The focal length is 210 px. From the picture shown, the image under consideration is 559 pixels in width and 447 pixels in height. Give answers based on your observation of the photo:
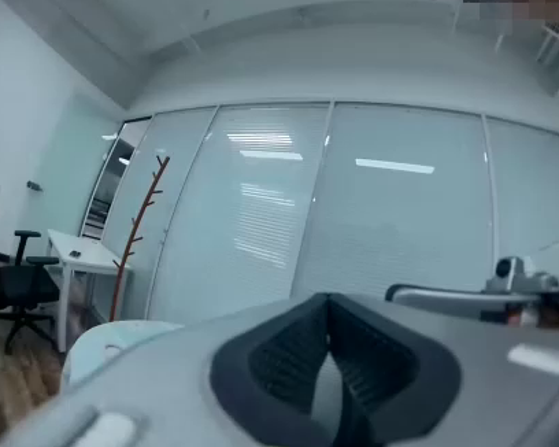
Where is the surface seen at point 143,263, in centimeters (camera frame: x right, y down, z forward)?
(-113.9, 35.4, 163.2)

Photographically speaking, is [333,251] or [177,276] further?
[177,276]

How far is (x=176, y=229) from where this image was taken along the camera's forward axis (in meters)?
1.574

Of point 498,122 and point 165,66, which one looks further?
point 165,66

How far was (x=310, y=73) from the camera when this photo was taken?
57.05 inches

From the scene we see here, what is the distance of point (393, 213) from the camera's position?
105.1 centimetres

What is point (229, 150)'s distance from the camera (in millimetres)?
1570

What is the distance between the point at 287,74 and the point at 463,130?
1487 millimetres

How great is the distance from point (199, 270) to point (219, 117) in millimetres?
1295

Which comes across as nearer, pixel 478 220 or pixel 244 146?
pixel 478 220

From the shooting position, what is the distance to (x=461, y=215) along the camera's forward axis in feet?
2.963

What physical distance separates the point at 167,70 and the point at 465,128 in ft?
11.468

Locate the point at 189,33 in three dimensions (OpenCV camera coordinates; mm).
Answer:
(-1149, -2139, 1786)

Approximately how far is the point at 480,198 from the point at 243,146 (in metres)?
1.668

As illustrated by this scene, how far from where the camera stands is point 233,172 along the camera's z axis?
4.929ft

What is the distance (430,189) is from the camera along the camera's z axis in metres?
0.993

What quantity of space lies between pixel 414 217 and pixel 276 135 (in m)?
1.102

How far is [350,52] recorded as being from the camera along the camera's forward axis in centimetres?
136.6

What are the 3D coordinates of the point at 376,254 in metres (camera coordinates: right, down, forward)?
(0.517, 0.178, 1.046)

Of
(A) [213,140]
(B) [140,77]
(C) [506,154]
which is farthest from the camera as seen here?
(B) [140,77]

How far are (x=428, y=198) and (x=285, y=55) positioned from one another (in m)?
1.791

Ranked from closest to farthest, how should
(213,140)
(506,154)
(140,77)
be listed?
(506,154)
(213,140)
(140,77)

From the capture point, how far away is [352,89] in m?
1.281
